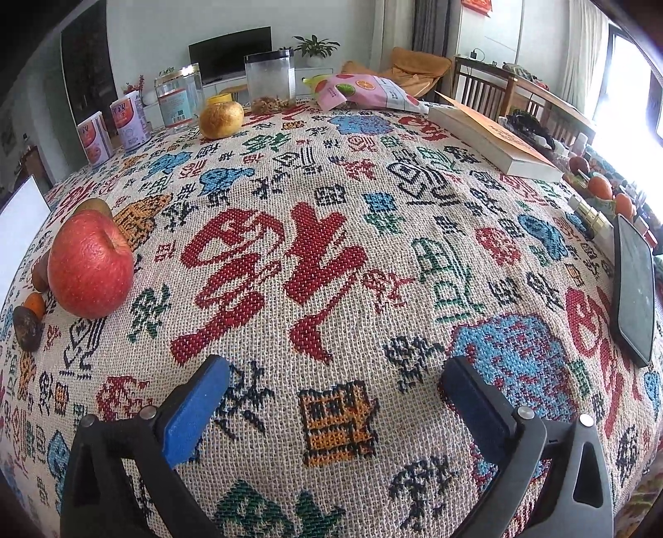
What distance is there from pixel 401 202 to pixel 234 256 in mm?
130

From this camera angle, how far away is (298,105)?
1.242 ft

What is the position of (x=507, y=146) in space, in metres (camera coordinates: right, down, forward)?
(0.218, -0.176, 0.232)

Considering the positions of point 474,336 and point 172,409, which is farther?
point 474,336

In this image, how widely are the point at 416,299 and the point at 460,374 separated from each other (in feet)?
0.18

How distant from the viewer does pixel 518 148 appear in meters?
0.22

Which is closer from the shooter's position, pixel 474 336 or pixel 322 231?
pixel 474 336

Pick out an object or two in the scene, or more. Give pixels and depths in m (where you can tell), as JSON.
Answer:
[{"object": "book", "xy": [493, 141], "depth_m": 0.239}, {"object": "phone", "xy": [634, 286]}]

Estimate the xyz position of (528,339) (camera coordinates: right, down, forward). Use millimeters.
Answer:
(113, 32, 116)

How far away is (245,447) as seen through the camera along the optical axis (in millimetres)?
88

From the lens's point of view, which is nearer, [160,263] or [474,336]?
[474,336]

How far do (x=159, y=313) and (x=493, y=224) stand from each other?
24.8 centimetres

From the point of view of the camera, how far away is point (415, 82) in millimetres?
1224

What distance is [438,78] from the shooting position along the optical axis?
1443 millimetres

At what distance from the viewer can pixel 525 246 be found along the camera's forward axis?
164 mm

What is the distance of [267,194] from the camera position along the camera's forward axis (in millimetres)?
188

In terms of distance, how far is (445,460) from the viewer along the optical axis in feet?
0.27

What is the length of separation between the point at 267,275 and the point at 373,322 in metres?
0.07
